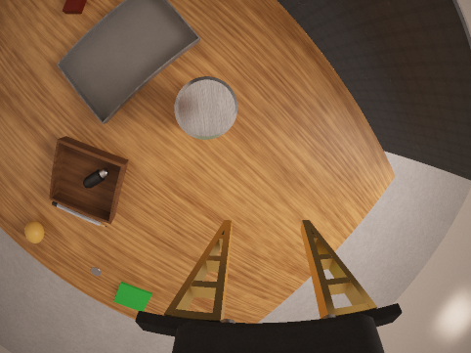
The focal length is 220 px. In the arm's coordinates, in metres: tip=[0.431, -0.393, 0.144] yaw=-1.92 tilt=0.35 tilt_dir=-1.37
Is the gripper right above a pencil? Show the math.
Pencil: at (77, 214)
Going straight down, the gripper lands at: (212, 149)
Gap right in the picture ≈ -0.252 m
Gap up in the picture ≈ -0.093 m
Picture right, in the arm's axes = (cos(yaw), sin(yaw)) = (cos(-1.92), sin(-1.92)) = (-0.342, -0.940)
Picture up, in the arm's axes = (-sin(yaw), cos(yaw)) = (0.940, -0.342)
Move = gap right * picture right + gap up * picture up = -0.252 * (-0.342, -0.940) + (-0.093) * (0.940, -0.342) = (-0.001, 0.269) m
Target = tip + move = (0.431, -0.393) + (-0.001, 0.269) = (0.430, -0.124) m
Distance to move = sqrt((-0.001)^2 + 0.269^2) = 0.269 m
Lined up (within 0.02 m)? 0.269 >= 0.02, so no
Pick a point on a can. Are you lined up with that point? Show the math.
Can: at (205, 108)
Going straight down, the gripper lands at: (212, 149)
Gap right in the picture ≈ -0.021 m
Gap up in the picture ≈ 0.068 m
Picture right, in the arm's axes = (cos(yaw), sin(yaw)) = (cos(-1.92), sin(-1.92)) = (-0.342, -0.940)
Picture up, in the arm's axes = (-sin(yaw), cos(yaw)) = (0.940, -0.342)
Move = gap right * picture right + gap up * picture up = -0.021 * (-0.342, -0.940) + 0.068 * (0.940, -0.342) = (0.071, -0.004) m
Target = tip + move = (0.431, -0.393) + (0.071, -0.004) = (0.502, -0.397) m
Distance to move = sqrt(0.071^2 + (-0.004)^2) = 0.071 m
Lined up (within 0.02 m)? 0.071 >= 0.02, so no
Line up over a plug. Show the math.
Plug: at (96, 178)
Going straight down, the gripper lands at: (212, 149)
Gap right in the picture ≈ -0.191 m
Gap up in the picture ≈ -0.026 m
Picture right, in the arm's axes = (cos(yaw), sin(yaw)) = (cos(-1.92), sin(-1.92)) = (-0.342, -0.940)
Picture up, in the arm's axes = (-sin(yaw), cos(yaw)) = (0.940, -0.342)
Move = gap right * picture right + gap up * picture up = -0.191 * (-0.342, -0.940) + (-0.026) * (0.940, -0.342) = (0.041, 0.188) m
Target = tip + move = (0.431, -0.393) + (0.041, 0.188) = (0.472, -0.205) m
Distance to move = sqrt(0.041^2 + 0.188^2) = 0.192 m
Lined up before the move (within 0.02 m)? 0.192 >= 0.02, so no
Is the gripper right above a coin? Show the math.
Coin: at (95, 271)
Going straight down, the gripper lands at: (212, 149)
Gap right in the picture ≈ -0.263 m
Gap up in the picture ≈ -0.225 m
Picture right, in the arm's axes = (cos(yaw), sin(yaw)) = (cos(-1.92), sin(-1.92)) = (-0.342, -0.940)
Picture up, in the arm's axes = (-sin(yaw), cos(yaw)) = (0.940, -0.342)
Move = gap right * picture right + gap up * picture up = -0.263 * (-0.342, -0.940) + (-0.225) * (0.940, -0.342) = (-0.122, 0.324) m
Target = tip + move = (0.431, -0.393) + (-0.122, 0.324) = (0.309, -0.069) m
Distance to move = sqrt((-0.122)^2 + 0.324^2) = 0.346 m
Lined up (within 0.02 m)? 0.346 >= 0.02, so no
